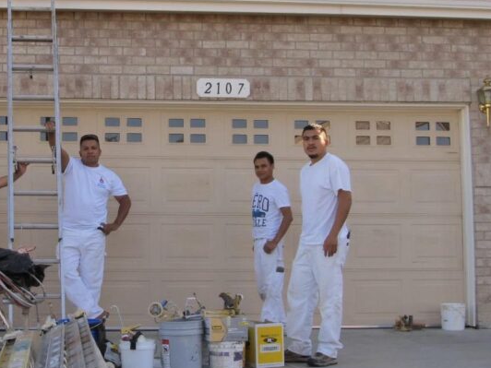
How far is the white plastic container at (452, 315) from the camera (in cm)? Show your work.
Edges: (452, 302), (452, 331)
Real span ~ 31.2 cm
Apparent span = 331 - 302 = 29 px
Focal length ~ 940 px
Depth = focal length * real span / apparent span = 940 * 31.2 / 29 = 1011.3 cm
